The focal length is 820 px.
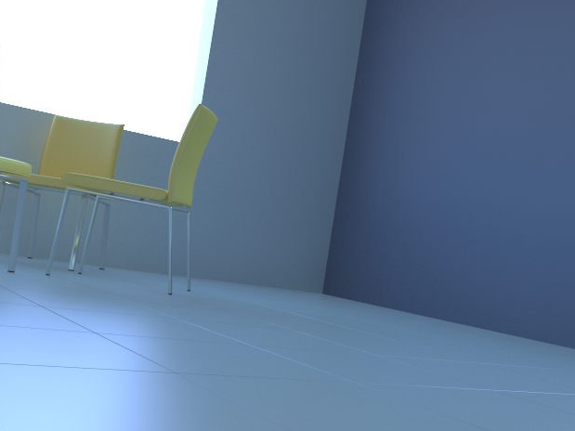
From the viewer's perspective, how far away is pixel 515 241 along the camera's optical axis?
12.2 ft

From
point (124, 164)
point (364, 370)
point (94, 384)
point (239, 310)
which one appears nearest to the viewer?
point (94, 384)

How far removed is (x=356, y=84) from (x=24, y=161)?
202 centimetres

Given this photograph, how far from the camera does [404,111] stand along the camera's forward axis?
4.56 meters

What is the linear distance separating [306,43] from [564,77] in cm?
168

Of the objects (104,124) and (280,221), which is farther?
(280,221)

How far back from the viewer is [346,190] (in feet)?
16.1

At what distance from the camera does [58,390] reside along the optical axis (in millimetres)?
1031

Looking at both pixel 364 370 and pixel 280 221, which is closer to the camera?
pixel 364 370

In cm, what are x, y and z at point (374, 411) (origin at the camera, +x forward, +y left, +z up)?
(121, -13, -29)

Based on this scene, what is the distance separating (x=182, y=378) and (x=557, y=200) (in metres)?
2.68

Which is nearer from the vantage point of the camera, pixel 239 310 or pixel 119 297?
pixel 119 297

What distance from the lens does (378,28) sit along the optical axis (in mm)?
4886

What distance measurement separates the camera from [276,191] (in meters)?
4.76

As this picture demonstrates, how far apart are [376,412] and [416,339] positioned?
1.47 meters

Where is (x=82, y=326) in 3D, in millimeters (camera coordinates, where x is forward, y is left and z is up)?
(1700, 422, -228)

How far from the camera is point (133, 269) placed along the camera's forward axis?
4.32m

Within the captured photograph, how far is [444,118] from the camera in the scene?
427cm

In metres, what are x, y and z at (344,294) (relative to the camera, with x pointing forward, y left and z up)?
(4.77, -0.33, -0.46)

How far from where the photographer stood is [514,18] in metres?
3.95

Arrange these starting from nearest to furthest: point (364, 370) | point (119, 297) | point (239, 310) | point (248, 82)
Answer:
point (364, 370) < point (119, 297) < point (239, 310) < point (248, 82)

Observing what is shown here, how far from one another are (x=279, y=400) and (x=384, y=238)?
3.40 meters

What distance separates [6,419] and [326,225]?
414 cm
